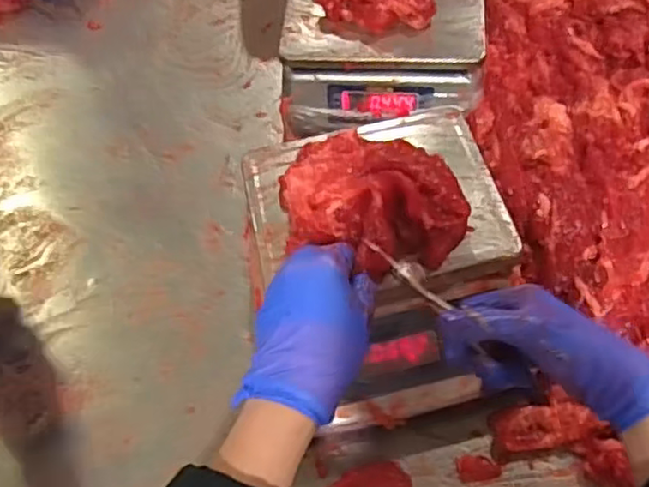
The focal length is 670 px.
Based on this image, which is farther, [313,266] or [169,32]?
[169,32]

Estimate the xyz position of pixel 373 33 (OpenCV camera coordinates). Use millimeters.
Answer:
(54, -227, 712)

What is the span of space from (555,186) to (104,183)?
51.5cm

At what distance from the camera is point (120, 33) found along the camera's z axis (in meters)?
0.911

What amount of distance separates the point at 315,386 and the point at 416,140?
0.906ft

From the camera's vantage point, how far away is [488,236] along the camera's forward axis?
1.737 ft

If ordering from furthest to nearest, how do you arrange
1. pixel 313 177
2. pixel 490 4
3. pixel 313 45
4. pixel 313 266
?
1. pixel 490 4
2. pixel 313 45
3. pixel 313 177
4. pixel 313 266

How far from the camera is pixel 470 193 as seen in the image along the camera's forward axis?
0.551 metres

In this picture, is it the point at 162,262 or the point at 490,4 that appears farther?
the point at 490,4

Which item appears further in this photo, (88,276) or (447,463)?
(88,276)

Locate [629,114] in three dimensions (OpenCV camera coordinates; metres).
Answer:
(0.311, -0.131, 0.655)

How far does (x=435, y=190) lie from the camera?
512 mm

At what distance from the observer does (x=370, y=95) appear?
2.423 ft

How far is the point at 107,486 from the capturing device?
609 millimetres

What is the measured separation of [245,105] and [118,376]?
36.1cm

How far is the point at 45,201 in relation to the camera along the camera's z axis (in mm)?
801

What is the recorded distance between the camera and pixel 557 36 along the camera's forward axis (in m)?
0.795

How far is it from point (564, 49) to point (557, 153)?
0.635 ft

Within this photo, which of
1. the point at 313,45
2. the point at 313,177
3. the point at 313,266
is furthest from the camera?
the point at 313,45

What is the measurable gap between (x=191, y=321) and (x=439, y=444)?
272 millimetres

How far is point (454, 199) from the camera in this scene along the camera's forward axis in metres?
0.511

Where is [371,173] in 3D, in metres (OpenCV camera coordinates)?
(0.038, -0.055, 0.521)

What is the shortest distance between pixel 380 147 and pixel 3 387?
1.434 feet
